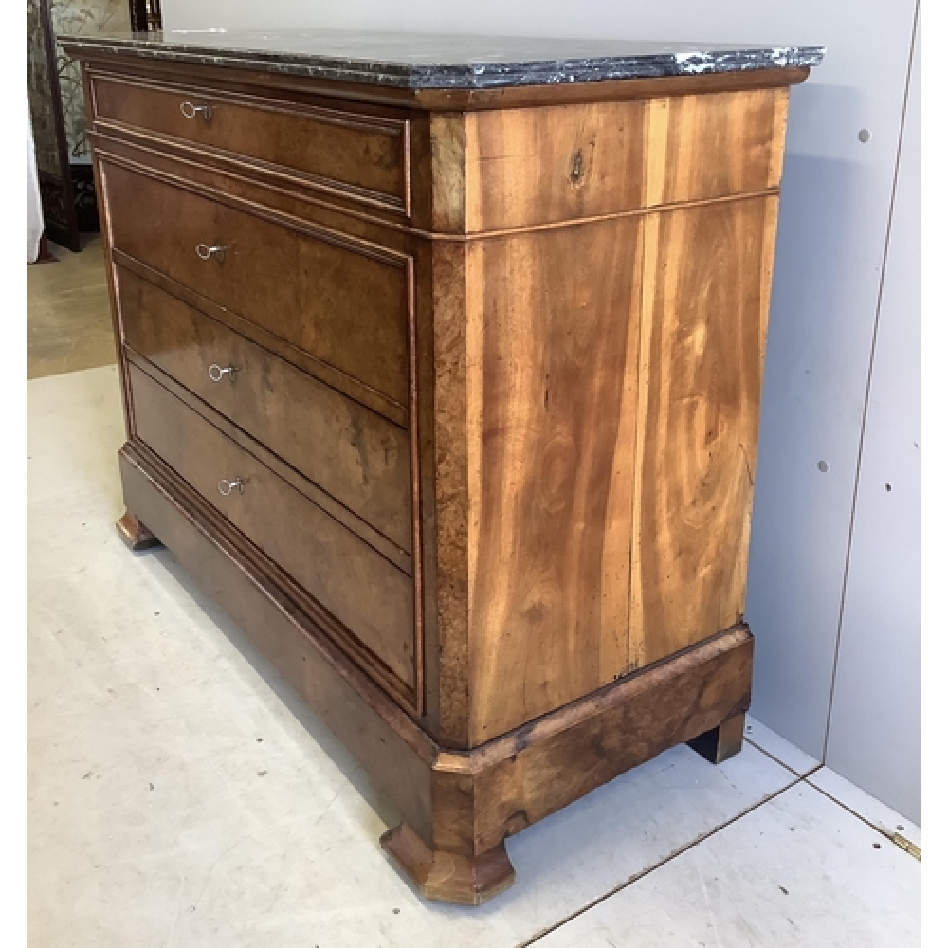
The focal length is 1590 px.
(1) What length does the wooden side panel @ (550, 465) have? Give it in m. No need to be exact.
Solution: 0.6
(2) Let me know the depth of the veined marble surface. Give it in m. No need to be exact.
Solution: 2.0
